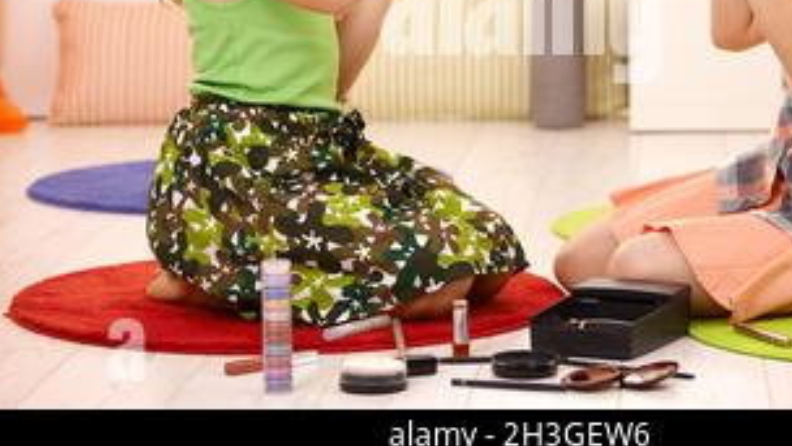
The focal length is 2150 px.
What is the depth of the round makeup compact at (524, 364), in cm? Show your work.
Opposite edges: (490, 364), (558, 364)
True span ≈ 7.4 cm
Span in pixels = 558 - 490 = 68 px
Depth = focal length · true span / span in pixels = 2150 · 7.4 / 68 = 234.0 cm
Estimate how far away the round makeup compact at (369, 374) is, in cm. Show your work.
Opposite edges: (338, 378), (407, 376)
True span ≈ 7.4 cm
Span in pixels = √((407 - 338)² + (378 - 376)²) = 69 px
Depth = focal length · true span / span in pixels = 2150 · 7.4 / 69 = 230.6 cm
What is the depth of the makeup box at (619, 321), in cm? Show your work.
Opposite edges: (532, 319), (689, 323)
True span ≈ 18.2 cm
Span in pixels = √((689 - 532)² + (323 - 319)²) = 157 px
Depth = focal length · true span / span in pixels = 2150 · 18.2 / 157 = 249.2 cm
